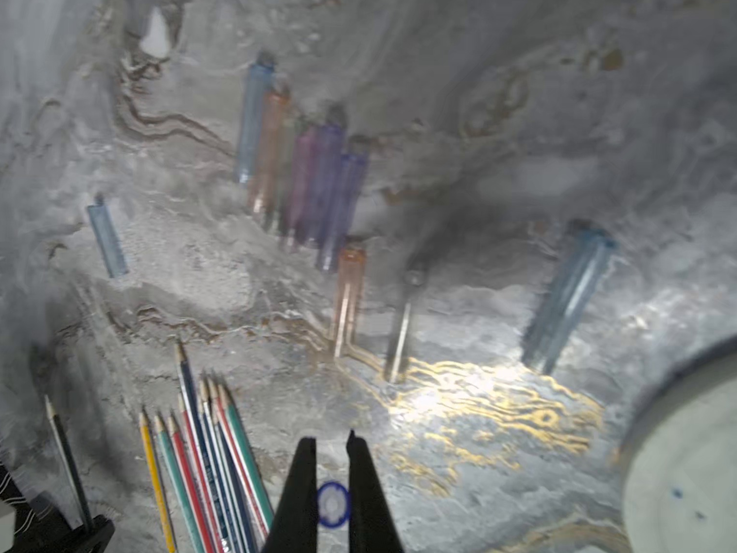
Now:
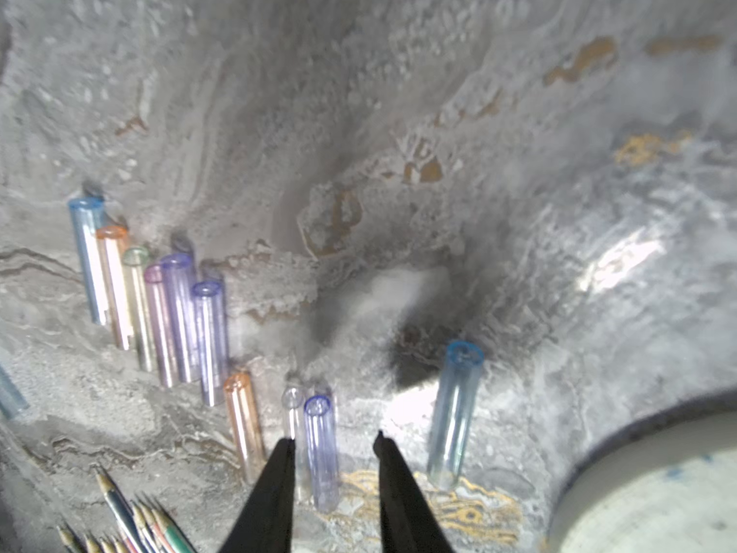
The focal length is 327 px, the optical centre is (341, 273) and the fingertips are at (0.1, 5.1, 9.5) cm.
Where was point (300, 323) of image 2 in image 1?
[430, 205]
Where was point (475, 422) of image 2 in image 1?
[581, 318]
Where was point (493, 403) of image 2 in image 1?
[605, 299]
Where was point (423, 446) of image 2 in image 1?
[518, 340]
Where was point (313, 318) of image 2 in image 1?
[445, 200]
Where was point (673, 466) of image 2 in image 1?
out of view
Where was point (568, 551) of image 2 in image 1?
[652, 448]
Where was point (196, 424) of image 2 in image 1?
[290, 302]
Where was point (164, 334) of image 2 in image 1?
[296, 201]
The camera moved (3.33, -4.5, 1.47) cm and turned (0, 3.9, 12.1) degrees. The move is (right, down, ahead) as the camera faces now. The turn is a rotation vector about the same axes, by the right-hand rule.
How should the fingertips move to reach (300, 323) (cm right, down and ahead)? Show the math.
In image 1: (430, 205)
Lens distortion: small
With the camera's turn undone = (430, 205) rotated by (0, -3.9, -12.1) degrees = (391, 191)
Disparity in y = 191 − 323 = -132 px
Pixels from centre = 191 − 273 = -82 px
Depth = (focal length × move down − pixels from centre × move ahead) / disparity = (327 × (-4.5) − (-82) × 1.47) / (-132) = (-1471.5 − (-120.54)) / (-132) = -1350.96 / (-132) = 10.2 cm
Right of the camera = (x − centre x) × depth / focal length = (300 − 341) × 10.2 / 327 = -1.3 cm
Down from the camera = (y − centre y) × depth / focal length = (323 − 273) × 10.2 / 327 = 1.6 cm
From the fingertips = (right, down, depth) − fingertips = (-1.3, 1.6, 10.2) − (0.1, 5.1, 9.5) = (-1.4, -3.5, 0.7) cm
Between the fingers? no
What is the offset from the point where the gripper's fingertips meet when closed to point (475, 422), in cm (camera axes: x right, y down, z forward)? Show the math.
In image 1: (581, 318)
Lens distortion: small
With the camera's turn undone = (581, 318) rotated by (0, -3.9, -12.1) degrees = (552, 269)
Disparity in y = 269 − 422 = -153 px
Pixels from centre = 269 − 273 = -4 px
Depth = (focal length × move down − pixels from centre × move ahead) / disparity = (327 × (-4.5) − (-4) × 1.47) / (-153) = (-1471.5 − (-5.88)) / (-153) = -1465.62 / (-153) = 9.6 cm
Right of the camera ≈ 3.9 cm
Down from the camera ≈ 4.1 cm
From the fingertips = (right, down, depth) − fingertips = (3.9, 4.1, 9.6) − (0.1, 5.1, 9.5) = (3.8, -1.0, 0.1) cm
Between the fingers? maybe
